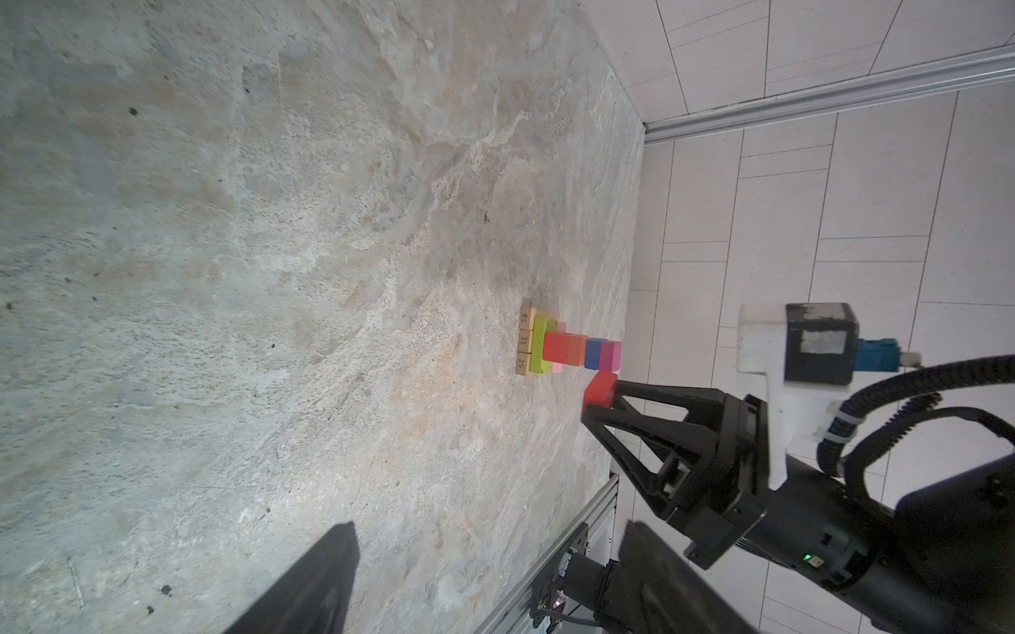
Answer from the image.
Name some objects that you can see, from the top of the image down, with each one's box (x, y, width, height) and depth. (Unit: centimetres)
1. green block: [530, 317, 27, 57], 40.8 cm
2. wooden block: [567, 335, 21, 32], 38.2 cm
3. blue block: [585, 339, 19, 31], 38.5 cm
4. blue block: [855, 339, 46, 33], 16.7 cm
5. pink block: [599, 341, 23, 31], 37.5 cm

